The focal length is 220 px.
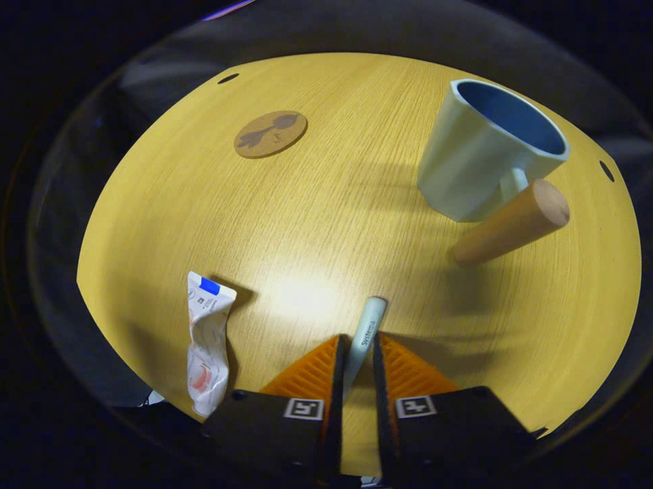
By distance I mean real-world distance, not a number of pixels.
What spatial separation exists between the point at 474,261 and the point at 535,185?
8.5 centimetres

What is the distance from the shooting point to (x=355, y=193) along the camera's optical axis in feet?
0.59

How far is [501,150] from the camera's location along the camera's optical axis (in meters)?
0.07

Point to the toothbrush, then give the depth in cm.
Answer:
(365, 334), 13.7 cm

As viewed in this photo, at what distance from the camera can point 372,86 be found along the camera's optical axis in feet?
0.75

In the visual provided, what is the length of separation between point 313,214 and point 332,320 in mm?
96

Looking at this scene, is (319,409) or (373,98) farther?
(373,98)

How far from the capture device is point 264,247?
17.6cm

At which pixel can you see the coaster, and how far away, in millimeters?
(271, 134), 213 millimeters

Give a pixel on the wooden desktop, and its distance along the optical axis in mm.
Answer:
(343, 224), 172 mm

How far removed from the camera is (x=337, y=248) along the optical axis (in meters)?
0.17

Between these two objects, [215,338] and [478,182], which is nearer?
[478,182]

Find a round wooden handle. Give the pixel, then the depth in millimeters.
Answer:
(512,223), 68 millimeters

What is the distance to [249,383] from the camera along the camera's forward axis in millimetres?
145

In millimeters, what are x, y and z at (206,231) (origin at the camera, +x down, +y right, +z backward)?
(-14, -118, -190)

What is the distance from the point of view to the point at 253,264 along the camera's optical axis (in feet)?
0.57

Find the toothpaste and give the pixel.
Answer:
(207, 339)

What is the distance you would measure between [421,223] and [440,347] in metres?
0.12

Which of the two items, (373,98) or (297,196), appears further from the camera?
(373,98)

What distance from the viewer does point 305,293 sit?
16.1cm

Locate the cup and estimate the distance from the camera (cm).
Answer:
(486, 159), 8.2 cm

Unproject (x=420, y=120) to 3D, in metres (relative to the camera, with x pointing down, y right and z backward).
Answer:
(-0.166, 0.102, -0.197)

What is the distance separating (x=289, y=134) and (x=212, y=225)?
0.438 ft
